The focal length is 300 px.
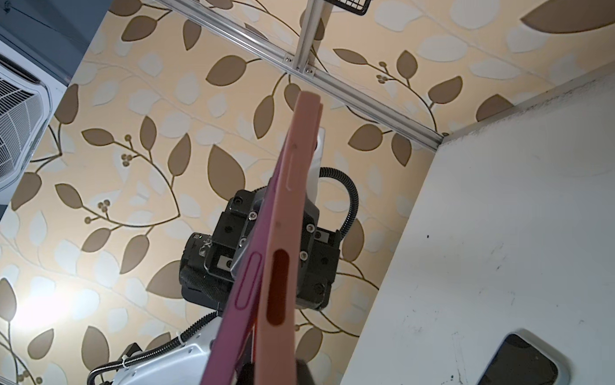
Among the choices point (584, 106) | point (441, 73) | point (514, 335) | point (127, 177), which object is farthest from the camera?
point (127, 177)

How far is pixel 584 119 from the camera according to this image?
45.4cm

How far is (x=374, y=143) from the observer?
83.9 centimetres

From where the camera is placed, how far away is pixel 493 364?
37.9cm

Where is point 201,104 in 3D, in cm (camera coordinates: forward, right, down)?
(77.8, -28.6, -22.0)

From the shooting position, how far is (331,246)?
256mm

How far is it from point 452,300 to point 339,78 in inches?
21.46

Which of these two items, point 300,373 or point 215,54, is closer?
point 300,373

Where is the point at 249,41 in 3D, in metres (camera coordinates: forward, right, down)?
(0.783, -0.156, -0.366)

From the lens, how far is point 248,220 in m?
0.24

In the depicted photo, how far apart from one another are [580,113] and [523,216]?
0.15m

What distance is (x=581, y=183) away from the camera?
40.9 cm

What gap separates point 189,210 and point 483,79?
687 millimetres

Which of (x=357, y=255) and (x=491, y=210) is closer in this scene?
(x=491, y=210)

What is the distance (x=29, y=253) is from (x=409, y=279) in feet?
3.03

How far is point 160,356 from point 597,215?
0.54 metres

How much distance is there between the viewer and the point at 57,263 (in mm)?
677

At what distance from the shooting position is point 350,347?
0.78m

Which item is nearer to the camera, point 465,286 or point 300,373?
point 300,373

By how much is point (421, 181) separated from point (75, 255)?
0.93m

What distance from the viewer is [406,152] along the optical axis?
0.85m

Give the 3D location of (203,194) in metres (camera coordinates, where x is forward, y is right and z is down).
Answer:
(0.759, -0.278, 0.005)

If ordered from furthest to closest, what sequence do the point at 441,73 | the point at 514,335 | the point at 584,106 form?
the point at 441,73 → the point at 584,106 → the point at 514,335
